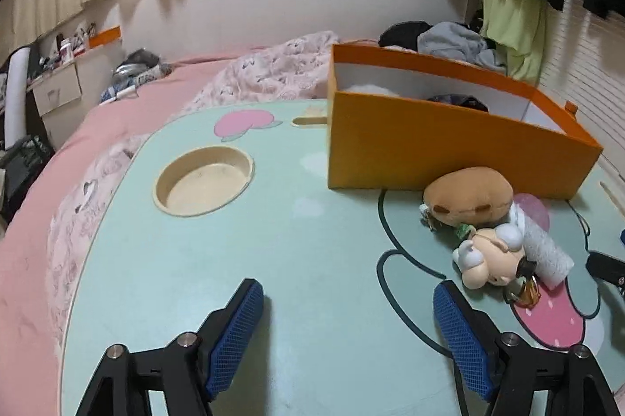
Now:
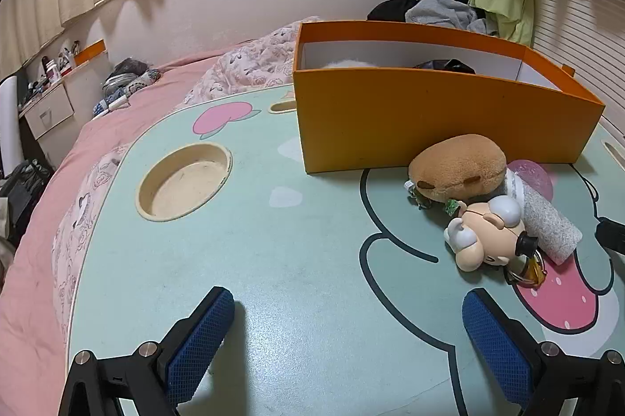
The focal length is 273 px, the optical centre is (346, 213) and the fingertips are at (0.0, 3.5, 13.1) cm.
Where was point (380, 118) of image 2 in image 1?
[402, 145]
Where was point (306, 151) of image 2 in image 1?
[332, 167]
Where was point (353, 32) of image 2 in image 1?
[380, 58]
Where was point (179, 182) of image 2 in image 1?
[196, 180]
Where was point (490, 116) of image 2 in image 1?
[499, 152]
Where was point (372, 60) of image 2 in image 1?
[394, 87]
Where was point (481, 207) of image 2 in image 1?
[489, 232]
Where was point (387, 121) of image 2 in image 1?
[409, 148]
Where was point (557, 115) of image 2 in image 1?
[559, 155]
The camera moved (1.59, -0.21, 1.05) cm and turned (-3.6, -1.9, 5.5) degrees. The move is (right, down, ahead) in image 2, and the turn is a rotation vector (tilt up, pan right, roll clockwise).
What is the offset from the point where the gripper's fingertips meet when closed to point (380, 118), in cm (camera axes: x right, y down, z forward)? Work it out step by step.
Match in image 1: (402, 145)
Lens distortion: small
Without the rotation = (402, 145) rotated by (3.6, 1.9, -5.5) degrees = (405, 120)
Disparity in x = 405 - 380 = 25 px
Pixels from centre = 405 - 346 = 59 px
Depth = (focal length * move right - pixels from centre * move ahead) / disparity = (273 * 1.59 - 59 * 1.05) / 25 = (434.07 - 61.95) / 25 = 372.12 / 25 = 14.9 cm
Right of the camera ≈ 1.9 cm
Down from the camera ≈ -5.5 cm
From the fingertips = (right, down, depth) - fingertips = (1.9, -5.5, 14.9) - (0.0, 3.5, 13.1) = (1.9, -9.0, 1.8) cm
Between the fingers? no
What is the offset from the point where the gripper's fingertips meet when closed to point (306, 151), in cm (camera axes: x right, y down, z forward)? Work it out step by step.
Match in image 1: (332, 167)
Lens distortion: small
Without the rotation = (332, 167) rotated by (3.6, 1.9, -5.5) degrees = (336, 150)
Disparity in x = 336 - 306 = 30 px
Pixels from centre = 336 - 346 = -10 px
Depth = (focal length * move right - pixels from centre * move ahead) / disparity = (273 * 1.59 - (-10) * 1.05) / 30 = (434.07 - (-10.5)) / 30 = 444.57 / 30 = 14.8 cm
Right of the camera = (x - centre x) * depth / focal length = (306 - 346) * 14.8 / 273 = -2.2 cm
Down from the camera = (y - centre y) * depth / focal length = (151 - 213) * 14.8 / 273 = -3.4 cm
From the fingertips = (right, down, depth) - fingertips = (-2.2, -3.4, 14.8) - (0.0, 3.5, 13.1) = (-2.2, -6.9, 1.7) cm
Between the fingers? no
